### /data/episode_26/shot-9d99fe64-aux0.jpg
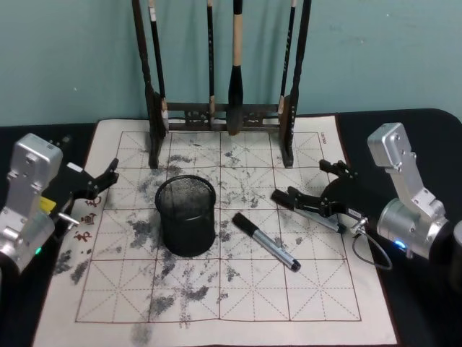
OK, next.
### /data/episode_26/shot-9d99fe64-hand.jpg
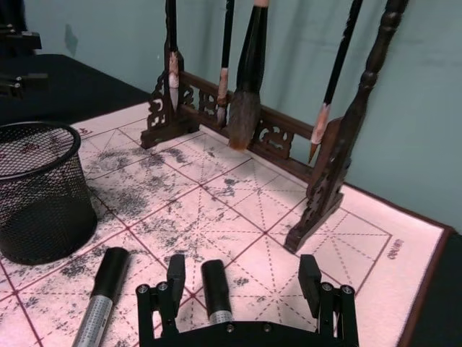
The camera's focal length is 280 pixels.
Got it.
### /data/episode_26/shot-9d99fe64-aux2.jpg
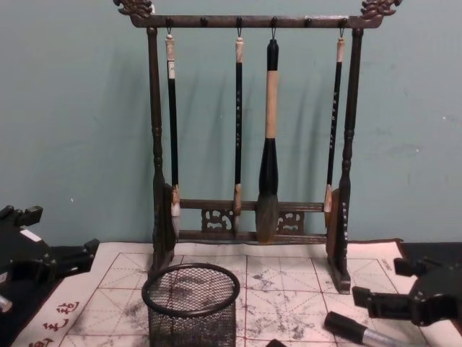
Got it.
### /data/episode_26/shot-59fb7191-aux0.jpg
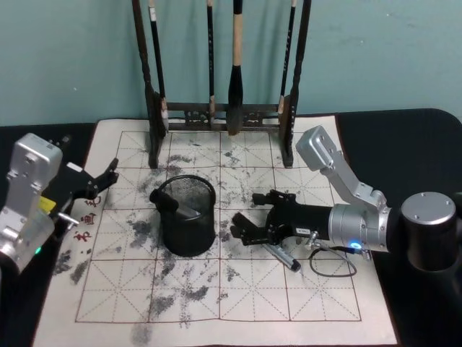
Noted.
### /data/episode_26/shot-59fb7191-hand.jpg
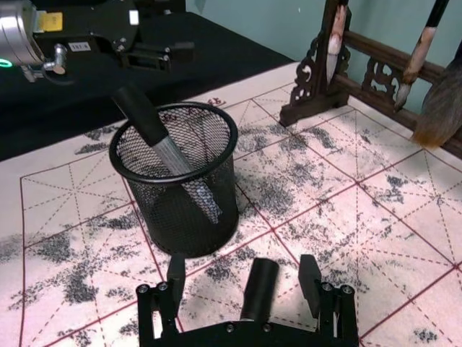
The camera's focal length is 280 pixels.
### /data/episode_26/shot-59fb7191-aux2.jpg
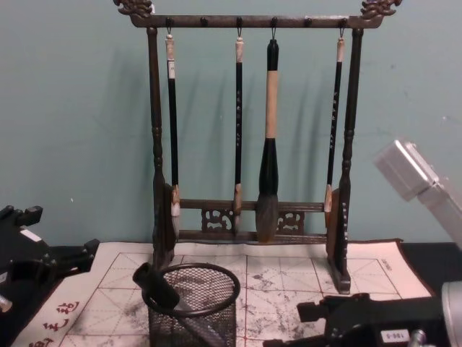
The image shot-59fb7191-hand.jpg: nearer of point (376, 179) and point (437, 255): point (437, 255)
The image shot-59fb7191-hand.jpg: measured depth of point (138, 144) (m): 0.220
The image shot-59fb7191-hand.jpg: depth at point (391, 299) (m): 0.202
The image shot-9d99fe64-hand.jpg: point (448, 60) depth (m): 0.274
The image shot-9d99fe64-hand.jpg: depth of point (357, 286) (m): 0.253
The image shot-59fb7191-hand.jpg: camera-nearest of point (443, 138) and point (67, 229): point (443, 138)
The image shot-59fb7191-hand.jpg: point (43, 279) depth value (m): 0.223
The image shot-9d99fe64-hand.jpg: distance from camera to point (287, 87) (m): 0.394
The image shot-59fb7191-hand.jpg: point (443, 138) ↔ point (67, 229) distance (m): 0.324
